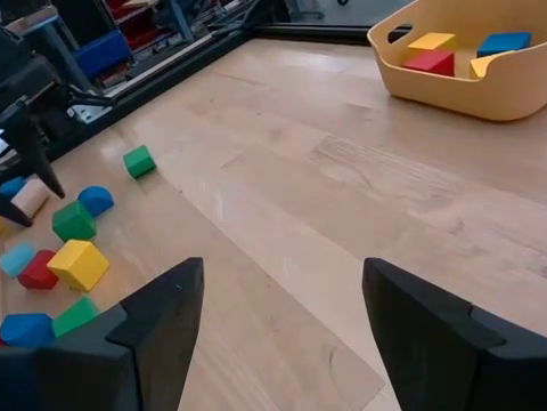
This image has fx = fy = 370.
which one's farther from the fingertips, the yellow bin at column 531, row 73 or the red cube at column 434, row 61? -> The red cube
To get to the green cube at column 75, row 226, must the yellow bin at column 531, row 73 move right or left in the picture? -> Left
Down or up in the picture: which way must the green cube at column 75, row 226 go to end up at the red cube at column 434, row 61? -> Up
